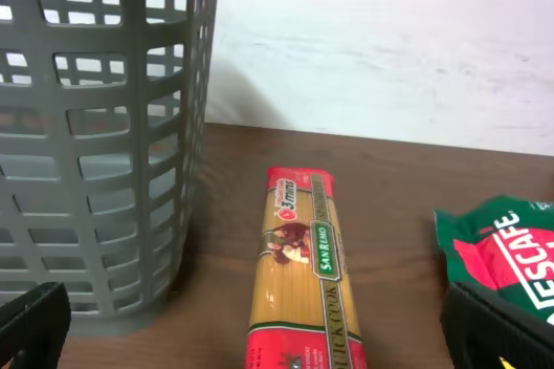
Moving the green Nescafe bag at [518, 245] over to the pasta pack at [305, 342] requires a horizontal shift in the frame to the left.
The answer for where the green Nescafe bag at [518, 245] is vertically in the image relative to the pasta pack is up.
